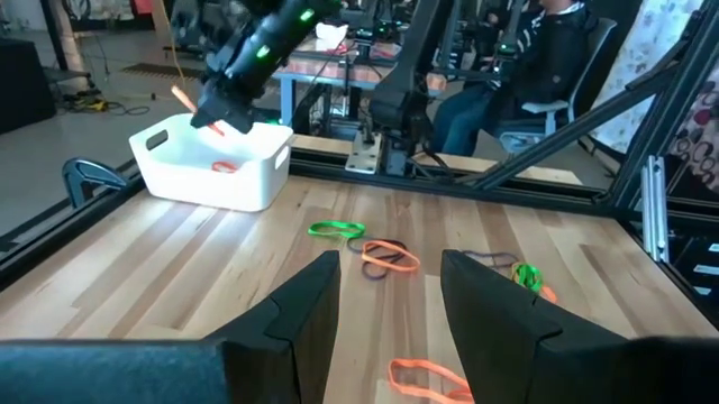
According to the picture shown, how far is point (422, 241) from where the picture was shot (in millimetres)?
478

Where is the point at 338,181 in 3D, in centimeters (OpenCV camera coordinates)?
(-3.8, -4.0, 60.4)

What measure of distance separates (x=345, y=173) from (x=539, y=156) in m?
0.302

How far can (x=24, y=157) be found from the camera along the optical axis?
2.345 metres

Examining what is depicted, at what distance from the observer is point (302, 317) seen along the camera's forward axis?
65mm

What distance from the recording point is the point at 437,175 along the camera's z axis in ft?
2.009

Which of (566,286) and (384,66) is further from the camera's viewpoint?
(384,66)

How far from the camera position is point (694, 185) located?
2230 millimetres

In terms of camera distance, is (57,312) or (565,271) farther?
(565,271)

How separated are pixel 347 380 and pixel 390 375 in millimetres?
36

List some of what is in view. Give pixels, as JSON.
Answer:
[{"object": "chair", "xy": [591, 70]}]

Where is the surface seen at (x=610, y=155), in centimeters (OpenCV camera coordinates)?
(224.1, -44.8, 324.8)

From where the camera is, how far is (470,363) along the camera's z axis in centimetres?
8.5

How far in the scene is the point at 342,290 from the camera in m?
0.388

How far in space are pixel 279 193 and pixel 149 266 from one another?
20.8cm

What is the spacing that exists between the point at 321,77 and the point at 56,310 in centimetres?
142.2

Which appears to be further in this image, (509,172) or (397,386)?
(509,172)

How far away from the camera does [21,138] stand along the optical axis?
2.579 meters
